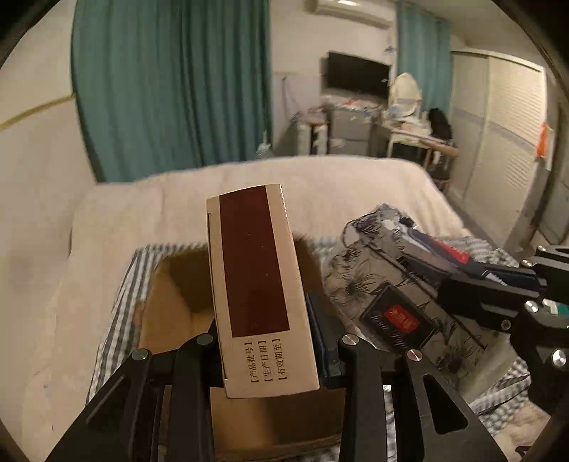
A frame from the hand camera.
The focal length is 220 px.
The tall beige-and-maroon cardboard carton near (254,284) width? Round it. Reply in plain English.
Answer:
The estimated width of the tall beige-and-maroon cardboard carton near (254,284) is 3 cm.
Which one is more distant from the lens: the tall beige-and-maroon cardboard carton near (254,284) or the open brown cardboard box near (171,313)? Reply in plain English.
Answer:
Between the open brown cardboard box near (171,313) and the tall beige-and-maroon cardboard carton near (254,284), the one that lies farther from the camera is the open brown cardboard box.
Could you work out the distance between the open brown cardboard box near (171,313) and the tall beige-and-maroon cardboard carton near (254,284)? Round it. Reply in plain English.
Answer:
The 3D distance between the open brown cardboard box near (171,313) and the tall beige-and-maroon cardboard carton near (254,284) comes to 24 cm.
